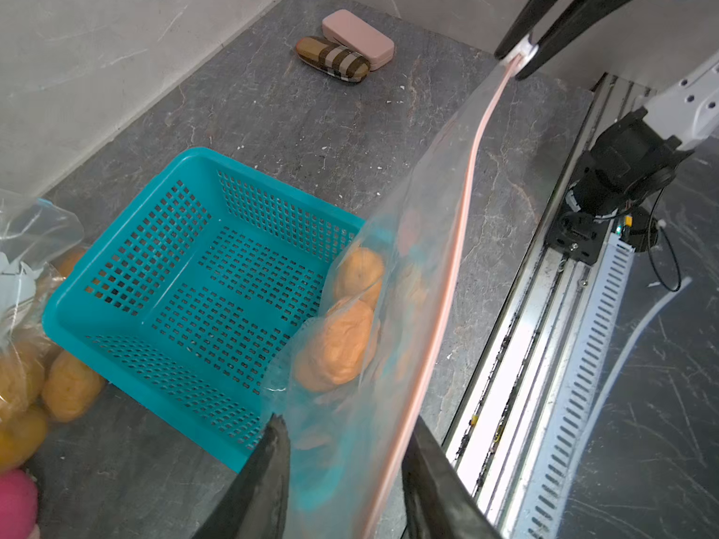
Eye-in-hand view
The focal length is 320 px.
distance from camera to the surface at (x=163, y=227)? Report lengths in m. 0.405
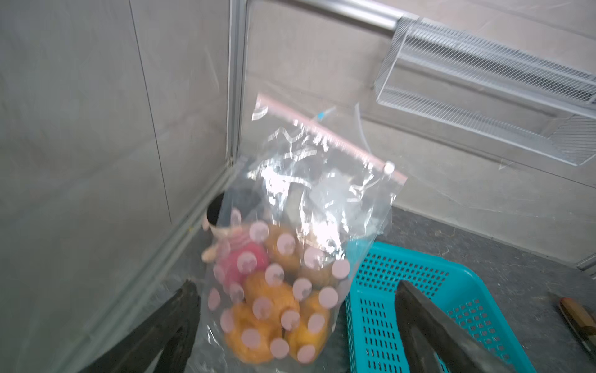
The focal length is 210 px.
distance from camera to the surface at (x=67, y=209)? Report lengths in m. 0.257
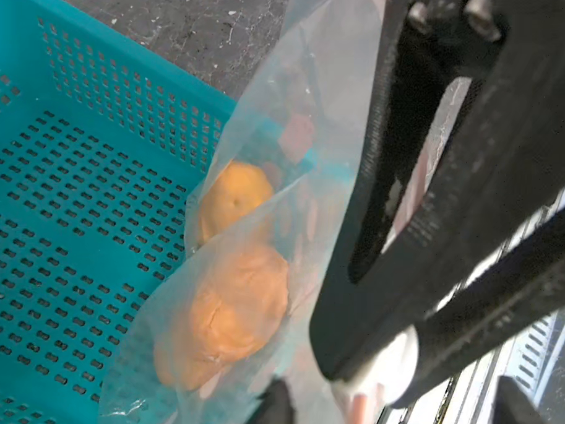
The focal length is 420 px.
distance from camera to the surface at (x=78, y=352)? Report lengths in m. 0.387
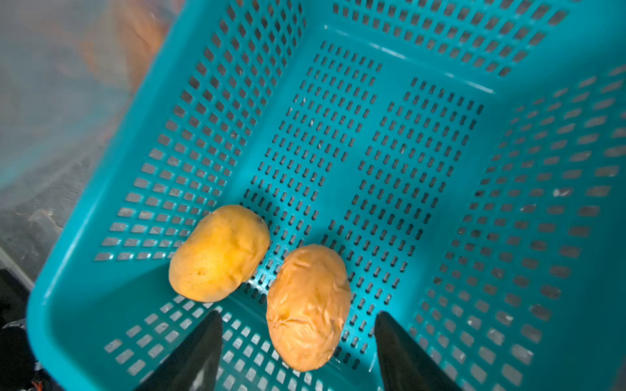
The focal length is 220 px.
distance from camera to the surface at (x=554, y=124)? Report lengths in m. 0.148
